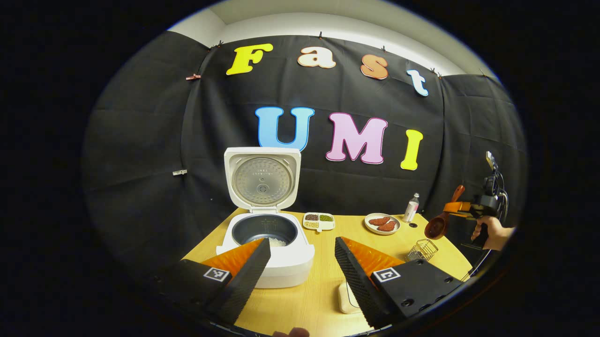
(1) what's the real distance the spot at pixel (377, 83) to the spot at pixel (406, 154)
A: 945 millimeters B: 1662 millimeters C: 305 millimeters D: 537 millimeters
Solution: D
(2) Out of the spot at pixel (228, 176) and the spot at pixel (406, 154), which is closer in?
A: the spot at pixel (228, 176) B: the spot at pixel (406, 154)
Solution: A
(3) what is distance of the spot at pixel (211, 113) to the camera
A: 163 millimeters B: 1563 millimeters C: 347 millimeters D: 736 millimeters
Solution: D
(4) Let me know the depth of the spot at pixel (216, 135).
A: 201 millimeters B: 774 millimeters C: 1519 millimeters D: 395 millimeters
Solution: B
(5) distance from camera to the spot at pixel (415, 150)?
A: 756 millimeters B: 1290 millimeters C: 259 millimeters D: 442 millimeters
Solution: A
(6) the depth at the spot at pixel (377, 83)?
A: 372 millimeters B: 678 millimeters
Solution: B
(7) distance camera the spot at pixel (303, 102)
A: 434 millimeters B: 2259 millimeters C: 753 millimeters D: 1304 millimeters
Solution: C
